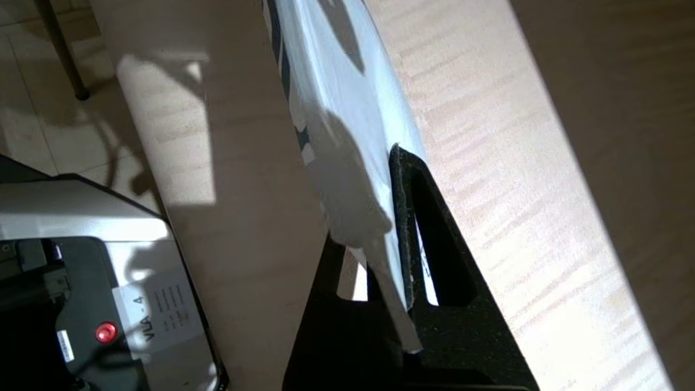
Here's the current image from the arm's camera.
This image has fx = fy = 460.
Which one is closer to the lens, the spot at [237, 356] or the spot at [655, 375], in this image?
The nearer one is the spot at [237, 356].
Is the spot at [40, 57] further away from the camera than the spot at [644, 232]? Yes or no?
yes
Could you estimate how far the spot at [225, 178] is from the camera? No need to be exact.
Close to 8 in.
